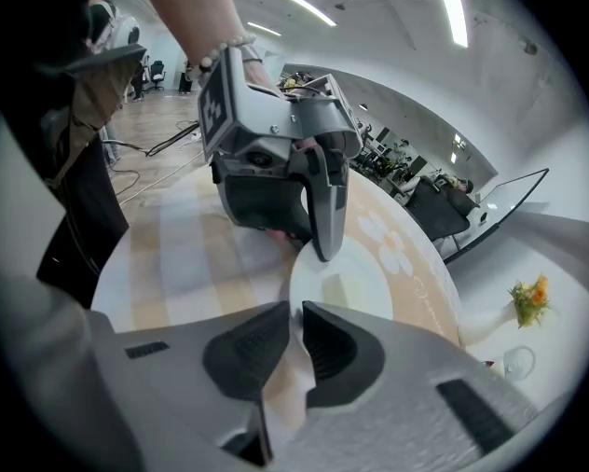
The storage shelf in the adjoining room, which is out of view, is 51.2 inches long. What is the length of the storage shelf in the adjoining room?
The storage shelf is 51.2 inches long.
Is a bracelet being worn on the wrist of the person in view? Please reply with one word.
Yes
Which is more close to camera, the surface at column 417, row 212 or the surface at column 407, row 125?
the surface at column 417, row 212
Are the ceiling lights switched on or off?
The ceiling lights are switched on.
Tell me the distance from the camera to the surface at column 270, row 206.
~5.2 inches
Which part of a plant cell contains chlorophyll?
Chlorophyll is contained in the chloroplasts of a plant cell.
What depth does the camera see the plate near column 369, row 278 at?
~6.1 inches
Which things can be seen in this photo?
The photo shows a hand-held gripper, a person's arm with a beaded bracelet, a table with a patterned covering, a white plate, office chairs, orange and yellow flowers, and ceiling lights.
